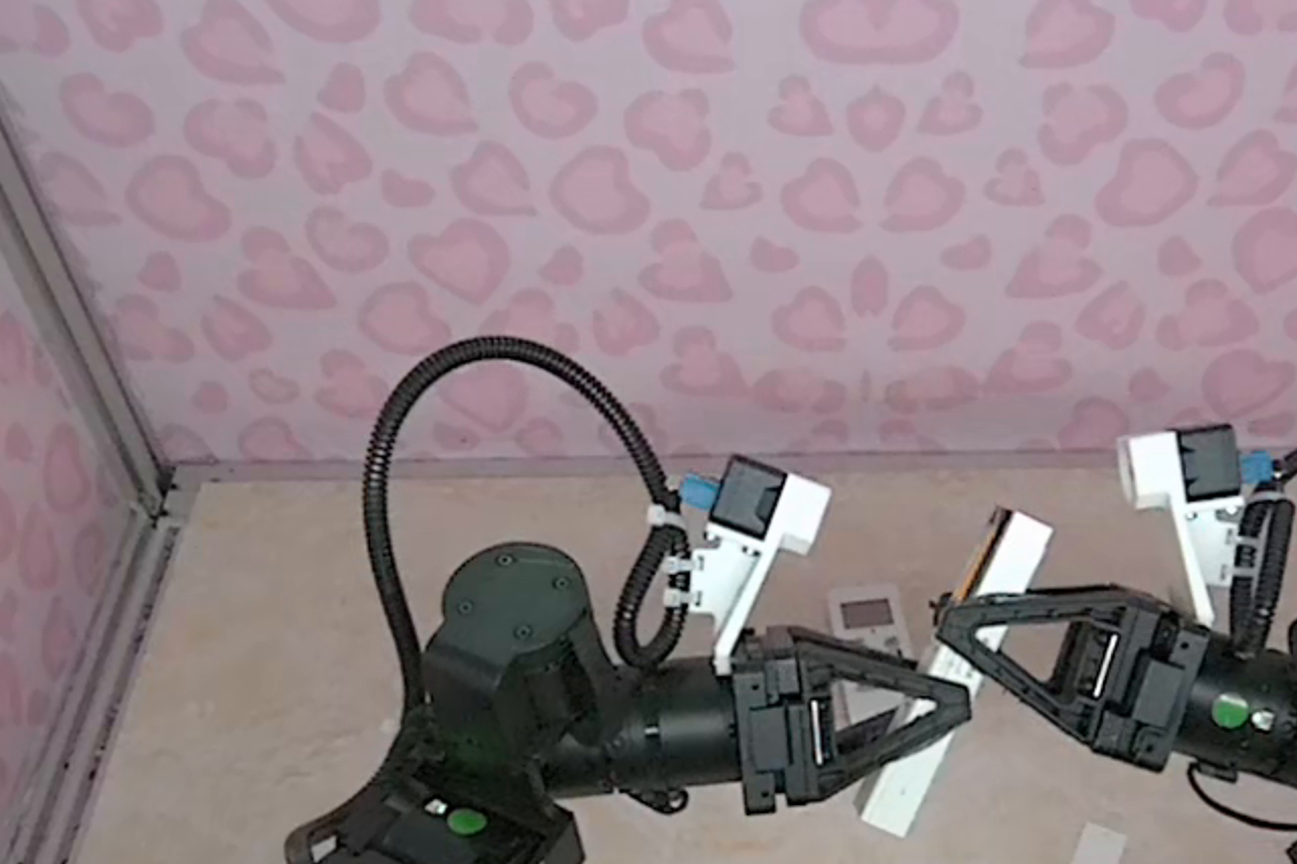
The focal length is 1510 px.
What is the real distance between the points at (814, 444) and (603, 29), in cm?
39.0
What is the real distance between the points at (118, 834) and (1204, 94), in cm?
88.6
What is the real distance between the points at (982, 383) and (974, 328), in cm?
5.8
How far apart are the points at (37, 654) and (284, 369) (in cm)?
28.0
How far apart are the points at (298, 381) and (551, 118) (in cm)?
31.8
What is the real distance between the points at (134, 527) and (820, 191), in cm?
63.0
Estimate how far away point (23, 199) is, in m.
1.034
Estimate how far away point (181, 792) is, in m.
1.039
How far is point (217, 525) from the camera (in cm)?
120.7
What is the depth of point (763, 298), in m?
1.144
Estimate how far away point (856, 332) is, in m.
1.166
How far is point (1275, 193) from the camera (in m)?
1.083
